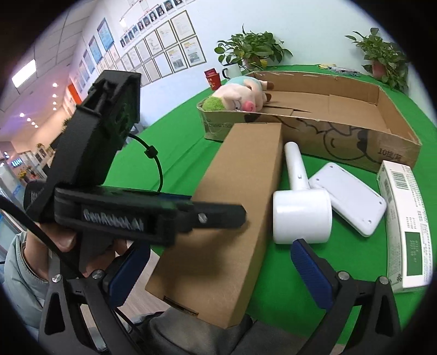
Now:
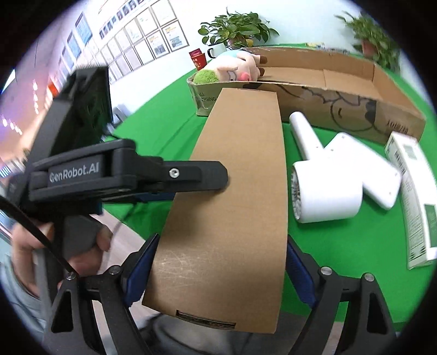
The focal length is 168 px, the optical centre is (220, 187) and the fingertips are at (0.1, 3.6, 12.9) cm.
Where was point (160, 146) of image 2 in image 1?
[171, 163]
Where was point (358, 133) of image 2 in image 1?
[350, 161]
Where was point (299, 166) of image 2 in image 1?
[278, 195]
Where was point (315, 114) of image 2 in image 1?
[309, 144]
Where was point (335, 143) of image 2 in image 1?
[322, 173]
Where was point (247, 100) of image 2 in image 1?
[251, 134]
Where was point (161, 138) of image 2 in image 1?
[173, 154]
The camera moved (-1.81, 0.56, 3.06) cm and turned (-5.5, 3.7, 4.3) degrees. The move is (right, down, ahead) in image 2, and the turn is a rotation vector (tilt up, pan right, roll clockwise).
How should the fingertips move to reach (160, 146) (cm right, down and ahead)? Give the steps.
In image 1: (171, 163)
Lens distortion: small
With the camera's turn undone = (171, 163) rotated by (5.5, -3.7, -4.3) degrees = (156, 150)
Parallax in x = 156 - 160 = -4 px, too small to triangulate
Depth ≈ 28.0 cm
Right of the camera ≈ -10.7 cm
Down from the camera ≈ -7.3 cm
Offset = (right, down, depth) - fingertips = (-10.7, -7.3, 28.0) - (0.1, 3.6, 12.9) = (-10.8, -10.9, 15.1) cm
Would the fingertips close on that exact spot? no
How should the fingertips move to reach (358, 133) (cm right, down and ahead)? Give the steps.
In image 1: (350, 161)
Lens distortion: too large to triangulate
Depth ≈ 16.7 cm
Right of the camera ≈ 19.5 cm
Down from the camera ≈ -7.7 cm
Offset = (right, down, depth) - fingertips = (19.5, -7.7, 16.7) - (0.1, 3.6, 12.9) = (19.4, -11.3, 3.8) cm
Would the fingertips close on that exact spot? no
